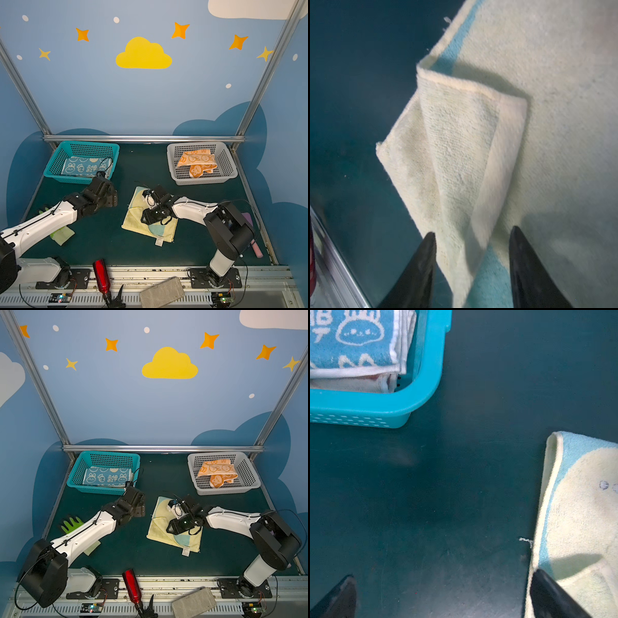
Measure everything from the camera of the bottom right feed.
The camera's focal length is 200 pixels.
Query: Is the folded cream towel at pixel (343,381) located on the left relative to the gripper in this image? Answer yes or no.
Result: Yes.
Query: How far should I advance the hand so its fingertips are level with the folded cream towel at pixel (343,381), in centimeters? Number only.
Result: 15.7
